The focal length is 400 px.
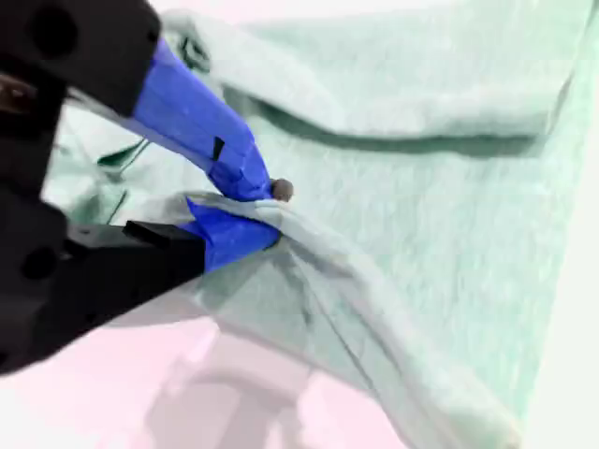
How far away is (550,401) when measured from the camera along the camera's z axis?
0.362ft

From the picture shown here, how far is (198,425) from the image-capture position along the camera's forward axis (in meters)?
0.151
